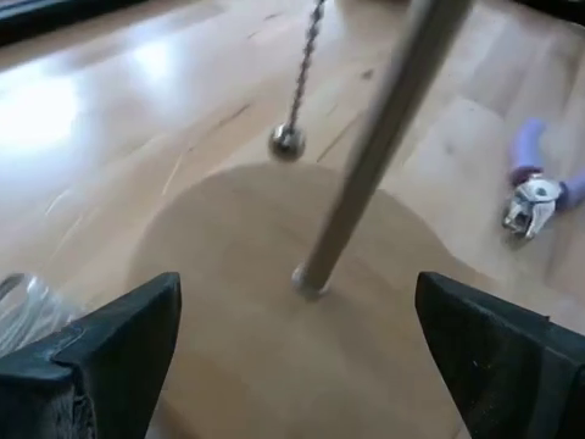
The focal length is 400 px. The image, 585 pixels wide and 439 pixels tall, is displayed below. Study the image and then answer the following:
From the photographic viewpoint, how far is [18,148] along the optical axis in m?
0.217

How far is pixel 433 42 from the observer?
0.099 meters

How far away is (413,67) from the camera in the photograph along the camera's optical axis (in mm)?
105

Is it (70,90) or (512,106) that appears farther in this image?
(512,106)

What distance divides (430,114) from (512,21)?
0.293 metres

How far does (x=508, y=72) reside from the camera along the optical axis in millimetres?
407

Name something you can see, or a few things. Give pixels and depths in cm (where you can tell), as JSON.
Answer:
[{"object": "pull chain", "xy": [285, 142]}, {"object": "disc", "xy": [279, 293], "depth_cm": 19.3}, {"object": "stem", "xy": [383, 135]}]

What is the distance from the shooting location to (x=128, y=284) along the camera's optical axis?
17.9 cm

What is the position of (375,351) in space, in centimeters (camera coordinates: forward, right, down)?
(18.4, 3.8, 6.1)

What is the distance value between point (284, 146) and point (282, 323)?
0.126 m

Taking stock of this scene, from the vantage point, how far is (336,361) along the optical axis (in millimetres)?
177

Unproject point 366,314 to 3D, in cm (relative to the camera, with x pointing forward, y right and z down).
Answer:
(19.6, 3.6, 4.6)

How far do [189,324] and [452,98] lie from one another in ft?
0.973

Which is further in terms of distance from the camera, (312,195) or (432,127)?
(432,127)

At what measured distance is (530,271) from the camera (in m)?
0.237

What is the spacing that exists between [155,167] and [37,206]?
6.6cm

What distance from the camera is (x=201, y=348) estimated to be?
168 mm

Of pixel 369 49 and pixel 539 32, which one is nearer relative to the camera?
pixel 369 49
